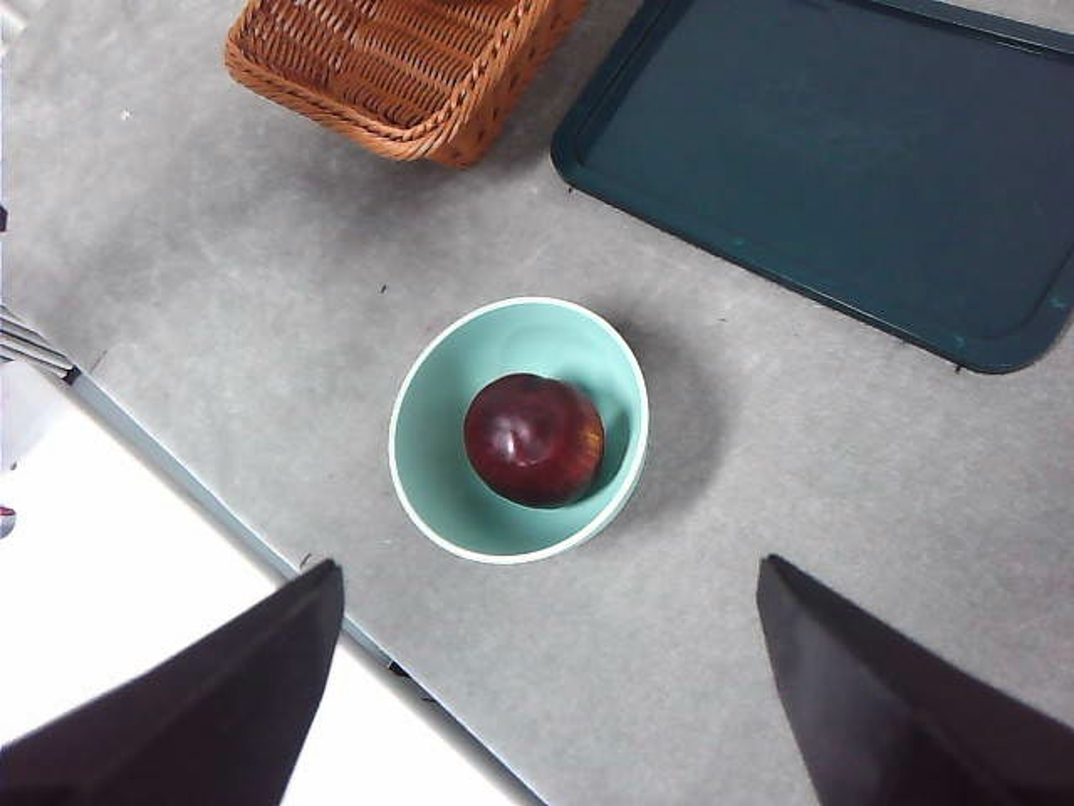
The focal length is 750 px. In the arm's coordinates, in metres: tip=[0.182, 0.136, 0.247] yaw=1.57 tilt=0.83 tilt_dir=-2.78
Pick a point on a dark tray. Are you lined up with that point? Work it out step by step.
Dark tray: at (839, 168)
Where the gripper would land if it went straight down: (742, 667)
Error right in the image ≈ 0.067 m
Error up in the image ≈ 0.227 m
Image right, in the arm's axes = (cos(yaw), sin(yaw)) = (cos(1.57), sin(1.57)) = (0.001, 1.000)
Image up, in the arm's axes = (-sin(yaw), cos(yaw)) = (-1.000, 0.001)
Move = error right * image right + error up * image up = 0.067 * (0.001, 1.000) + 0.227 * (-1.000, 0.001) = (-0.227, 0.067) m
Goal = tip + move = (0.182, 0.136) + (-0.227, 0.067) = (-0.045, 0.203) m
Length of the move = sqrt((-0.227)^2 + 0.067^2) = 0.237 m
Lined up (within 0.02 m)? 0.237 >= 0.02, so no
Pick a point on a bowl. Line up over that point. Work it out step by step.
Bowl: at (440, 487)
Where the gripper would land if it went straight down: (742, 667)
Error right in the image ≈ -0.124 m
Error up in the image ≈ 0.076 m
Image right, in the arm's axes = (cos(yaw), sin(yaw)) = (cos(1.57), sin(1.57)) = (0.001, 1.000)
Image up, in the arm's axes = (-sin(yaw), cos(yaw)) = (-1.000, 0.001)
Move = error right * image right + error up * image up = -0.124 * (0.001, 1.000) + 0.076 * (-1.000, 0.001) = (-0.076, -0.124) m
Goal = tip + move = (0.182, 0.136) + (-0.076, -0.124) = (0.106, 0.012) m
Length of the move = sqrt((-0.076)^2 + (-0.124)^2) = 0.145 m
Lined up before the move (within 0.02 m)? 0.145 >= 0.02, so no
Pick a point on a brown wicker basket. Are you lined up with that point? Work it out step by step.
Brown wicker basket: at (395, 69)
Where the gripper would land if it went straight down: (742, 667)
Error right in the image ≈ -0.181 m
Error up in the image ≈ 0.356 m
Image right, in the arm's axes = (cos(yaw), sin(yaw)) = (cos(1.57), sin(1.57)) = (0.001, 1.000)
Image up, in the arm's axes = (-sin(yaw), cos(yaw)) = (-1.000, 0.001)
Move = error right * image right + error up * image up = -0.181 * (0.001, 1.000) + 0.356 * (-1.000, 0.001) = (-0.356, -0.181) m
Goal = tip + move = (0.182, 0.136) + (-0.356, -0.181) = (-0.174, -0.045) m
Length of the move = sqrt((-0.356)^2 + (-0.181)^2) = 0.399 m
Lined up (within 0.02 m)? 0.399 >= 0.02, so no
